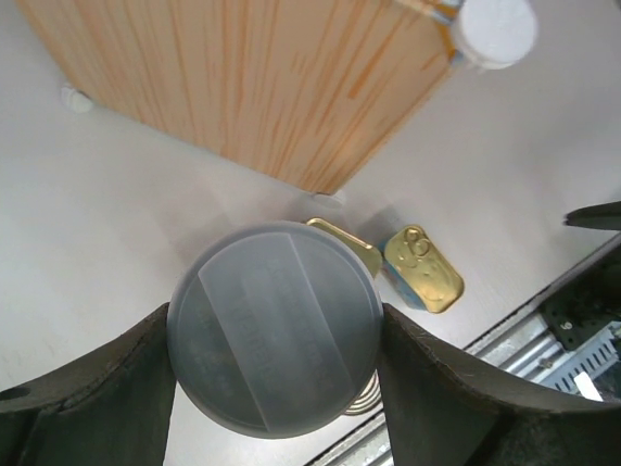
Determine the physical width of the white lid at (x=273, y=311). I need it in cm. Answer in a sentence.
For the white lid at (x=273, y=311), the width is 6.6 cm.

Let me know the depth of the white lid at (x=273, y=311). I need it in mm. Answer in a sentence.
The depth of the white lid at (x=273, y=311) is 125 mm.

